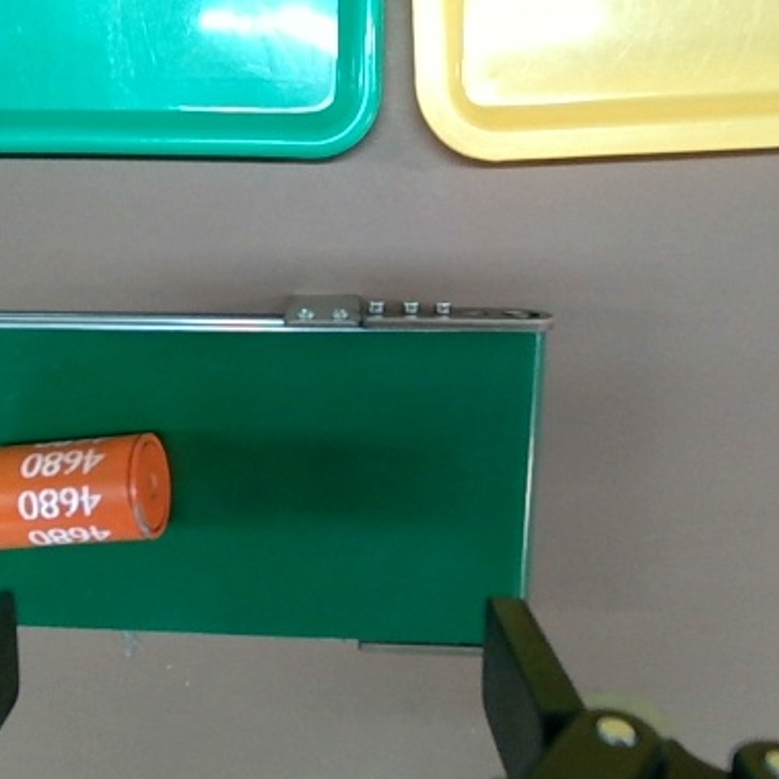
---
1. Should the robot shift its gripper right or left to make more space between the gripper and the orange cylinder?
right
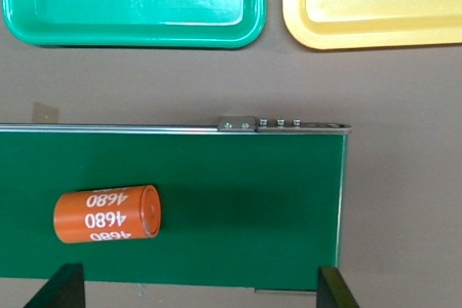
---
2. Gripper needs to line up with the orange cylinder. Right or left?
left
